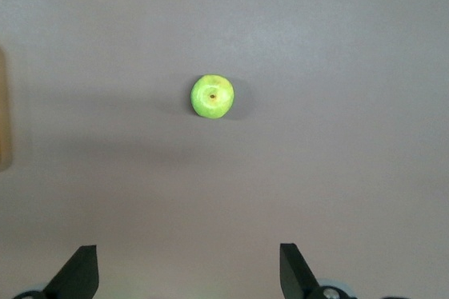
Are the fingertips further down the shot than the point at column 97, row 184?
yes

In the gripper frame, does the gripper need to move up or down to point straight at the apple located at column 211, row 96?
up

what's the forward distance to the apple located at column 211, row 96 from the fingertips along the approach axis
382 millimetres

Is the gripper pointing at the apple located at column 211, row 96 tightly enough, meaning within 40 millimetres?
no

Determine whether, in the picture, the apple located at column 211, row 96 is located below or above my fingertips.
above

